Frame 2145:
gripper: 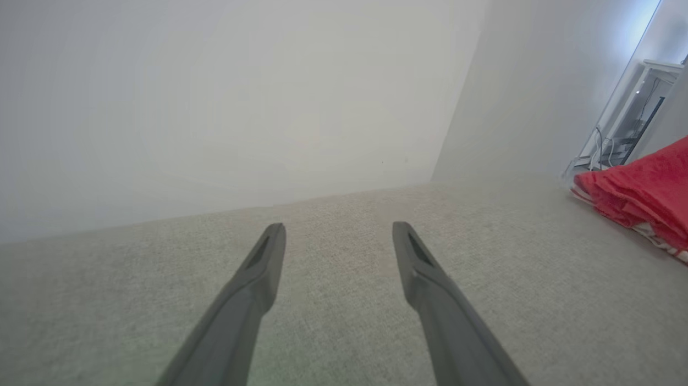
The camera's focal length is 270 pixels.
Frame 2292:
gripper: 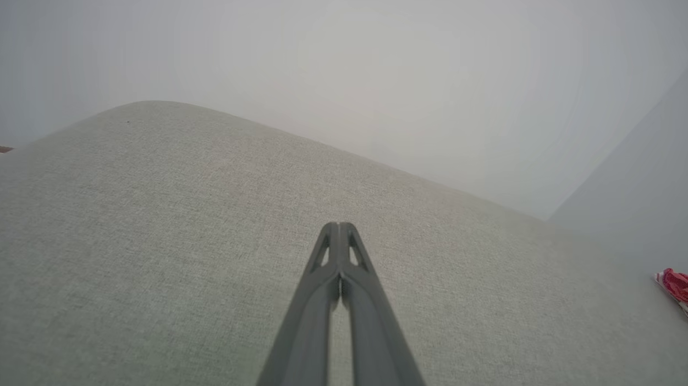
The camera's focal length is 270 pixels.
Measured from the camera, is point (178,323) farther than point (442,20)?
no
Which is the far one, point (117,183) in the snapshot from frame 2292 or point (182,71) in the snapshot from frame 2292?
point (182,71) in the snapshot from frame 2292
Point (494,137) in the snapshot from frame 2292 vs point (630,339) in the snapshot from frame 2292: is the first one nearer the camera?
no
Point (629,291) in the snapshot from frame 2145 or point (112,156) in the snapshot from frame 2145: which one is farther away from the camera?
point (112,156) in the snapshot from frame 2145
